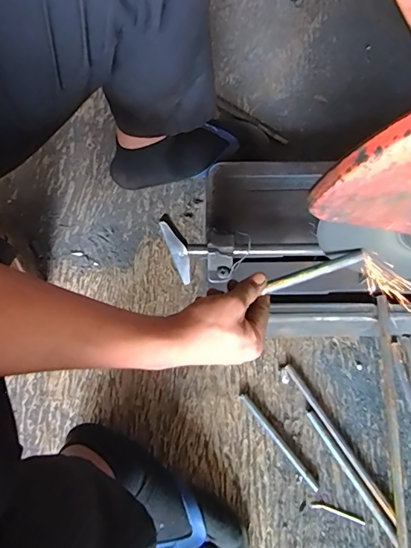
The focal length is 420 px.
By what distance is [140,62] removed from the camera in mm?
391

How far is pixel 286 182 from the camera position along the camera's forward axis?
0.637 m

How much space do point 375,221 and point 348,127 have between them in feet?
1.591

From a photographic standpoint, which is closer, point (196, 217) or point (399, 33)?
point (196, 217)

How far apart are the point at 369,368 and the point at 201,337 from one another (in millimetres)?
357

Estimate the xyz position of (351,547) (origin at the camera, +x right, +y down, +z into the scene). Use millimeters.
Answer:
(186, 348, 532)

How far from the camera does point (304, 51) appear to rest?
2.604ft

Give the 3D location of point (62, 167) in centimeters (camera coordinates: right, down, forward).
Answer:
(-24.7, -18.4, 72.6)

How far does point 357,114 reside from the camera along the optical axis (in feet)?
2.428

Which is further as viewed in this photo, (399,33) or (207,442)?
(399,33)

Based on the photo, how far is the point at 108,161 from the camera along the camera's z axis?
0.726m

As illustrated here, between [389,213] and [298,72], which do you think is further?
[298,72]

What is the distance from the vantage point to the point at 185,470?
56.5 cm

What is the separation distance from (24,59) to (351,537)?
64.2cm

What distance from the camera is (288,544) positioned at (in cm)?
53.5

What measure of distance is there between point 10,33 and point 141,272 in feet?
1.261

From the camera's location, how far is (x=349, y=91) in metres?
0.760

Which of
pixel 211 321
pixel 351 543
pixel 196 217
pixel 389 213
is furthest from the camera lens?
pixel 196 217

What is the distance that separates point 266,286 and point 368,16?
686 mm

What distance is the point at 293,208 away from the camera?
0.618m

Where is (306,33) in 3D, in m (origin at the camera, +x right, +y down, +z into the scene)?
(0.195, -0.465, 0.807)

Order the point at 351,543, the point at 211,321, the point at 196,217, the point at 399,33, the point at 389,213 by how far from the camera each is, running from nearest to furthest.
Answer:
the point at 389,213
the point at 211,321
the point at 351,543
the point at 196,217
the point at 399,33

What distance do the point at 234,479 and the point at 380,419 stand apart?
21.9 cm
